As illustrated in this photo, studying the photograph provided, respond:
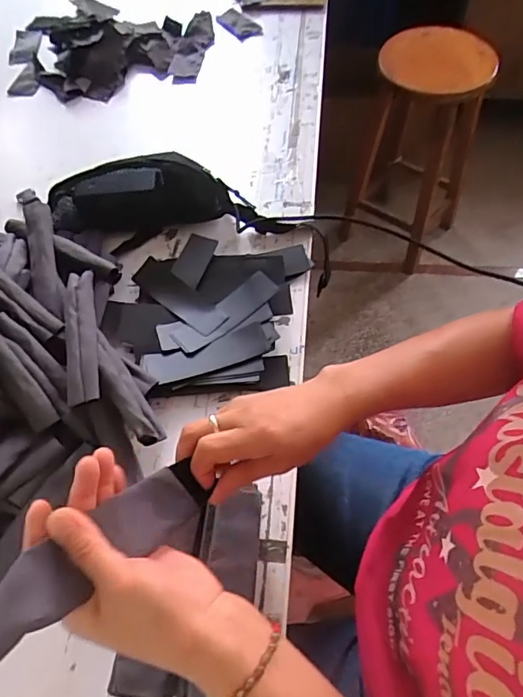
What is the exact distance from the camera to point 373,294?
1.62m

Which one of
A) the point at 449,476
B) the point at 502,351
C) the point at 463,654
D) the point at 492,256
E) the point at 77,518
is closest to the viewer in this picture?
the point at 463,654

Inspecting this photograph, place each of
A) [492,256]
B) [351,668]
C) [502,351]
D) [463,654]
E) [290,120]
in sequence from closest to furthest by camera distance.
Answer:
1. [463,654]
2. [502,351]
3. [351,668]
4. [290,120]
5. [492,256]

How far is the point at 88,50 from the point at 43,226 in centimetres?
51.9

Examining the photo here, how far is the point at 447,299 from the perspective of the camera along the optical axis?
163.7 centimetres

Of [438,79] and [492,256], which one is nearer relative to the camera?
[438,79]

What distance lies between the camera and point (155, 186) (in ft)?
2.53

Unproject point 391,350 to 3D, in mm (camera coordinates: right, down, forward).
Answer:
(118, 2, 456)

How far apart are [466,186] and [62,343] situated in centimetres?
157.3

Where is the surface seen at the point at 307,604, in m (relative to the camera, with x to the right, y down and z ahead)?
(0.108, 0.601, 1.174)

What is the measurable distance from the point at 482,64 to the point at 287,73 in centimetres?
56.6

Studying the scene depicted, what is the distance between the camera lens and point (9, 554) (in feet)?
1.67

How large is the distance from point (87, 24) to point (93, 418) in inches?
35.70

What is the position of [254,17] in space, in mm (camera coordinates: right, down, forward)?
(-15, -727, 1100)

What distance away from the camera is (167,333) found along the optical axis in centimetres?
66.0

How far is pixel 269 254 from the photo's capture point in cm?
73.8

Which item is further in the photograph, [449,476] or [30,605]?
[449,476]

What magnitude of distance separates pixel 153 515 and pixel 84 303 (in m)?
0.35

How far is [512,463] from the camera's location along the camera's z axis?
0.31 metres

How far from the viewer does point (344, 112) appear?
167.7cm

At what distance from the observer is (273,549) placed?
0.53 m

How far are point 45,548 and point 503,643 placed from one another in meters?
0.26

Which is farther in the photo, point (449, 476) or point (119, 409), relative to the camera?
point (119, 409)
